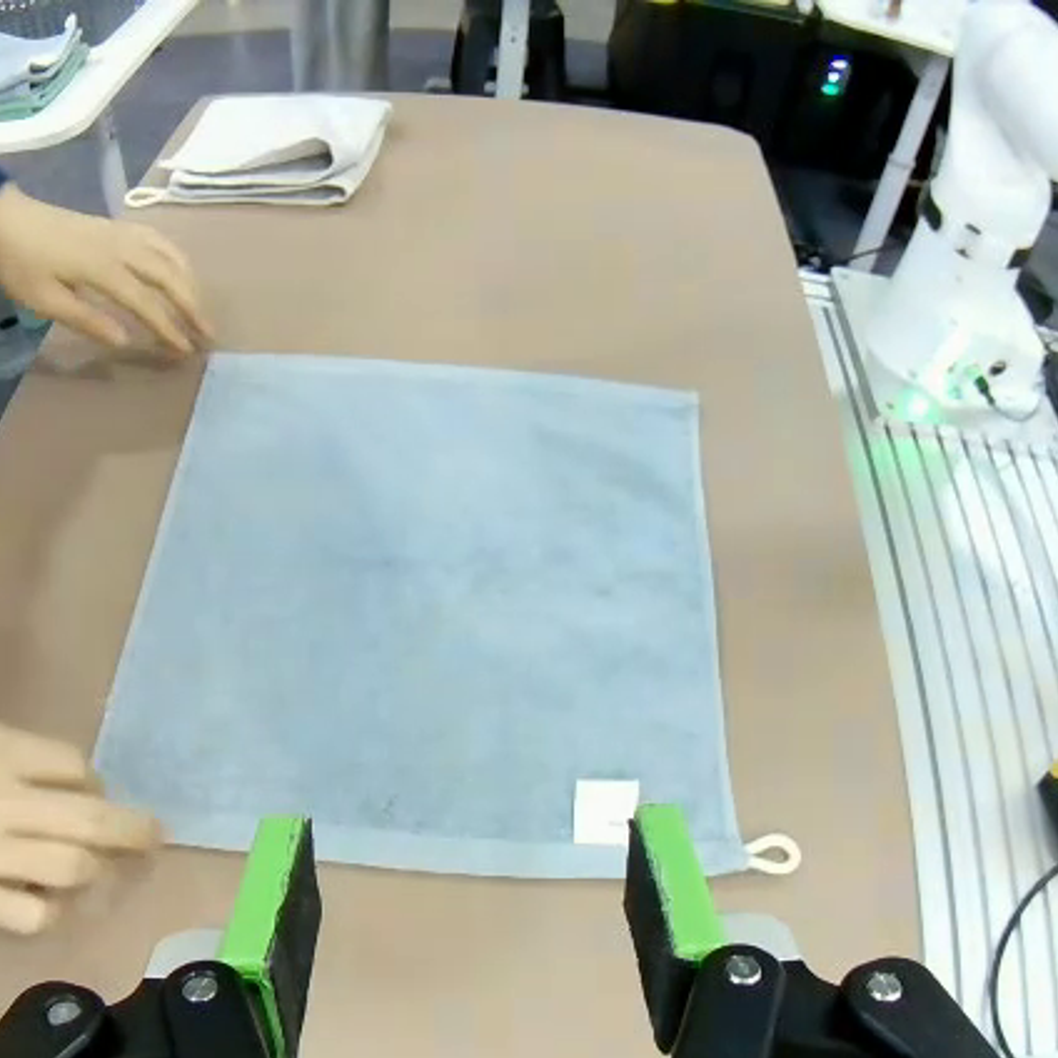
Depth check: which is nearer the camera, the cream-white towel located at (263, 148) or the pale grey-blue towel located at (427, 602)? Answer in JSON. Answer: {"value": "pale grey-blue towel"}
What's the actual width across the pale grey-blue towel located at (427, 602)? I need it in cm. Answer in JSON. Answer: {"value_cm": 33.1}
